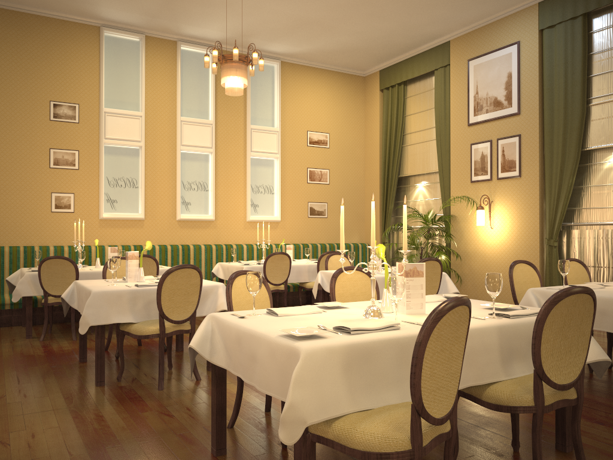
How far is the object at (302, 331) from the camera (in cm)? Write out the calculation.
Endpoints: (281, 331), (320, 329)
Physical size ~ 16.2 cm
Size in pixels = sqrt((320 - 281)**2 + (331 - 329)**2) = 39 px
Focal length ~ 530 px
Depth = focal length * physical size / size in pixels = 530 * 16.2 / 39 = 220.2 cm
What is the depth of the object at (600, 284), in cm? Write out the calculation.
Endpoints: (583, 284), (612, 285)
Physical size ~ 24.6 cm
Size in pixels = sqrt((612 - 583)**2 + (285 - 284)**2) = 29 px
Depth = focal length * physical size / size in pixels = 530 * 24.6 / 29 = 449.6 cm
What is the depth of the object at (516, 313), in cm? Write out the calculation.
Endpoints: (495, 313), (537, 313)
Physical size ~ 22.4 cm
Size in pixels = 537 - 495 = 42 px
Depth = focal length * physical size / size in pixels = 530 * 22.4 / 42 = 282.7 cm
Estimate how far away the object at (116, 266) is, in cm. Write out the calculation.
Endpoints: (116, 256), (116, 280)
Physical size ~ 23.1 cm
Size in pixels = 280 - 256 = 24 px
Depth = focal length * physical size / size in pixels = 530 * 23.1 / 24 = 510.1 cm
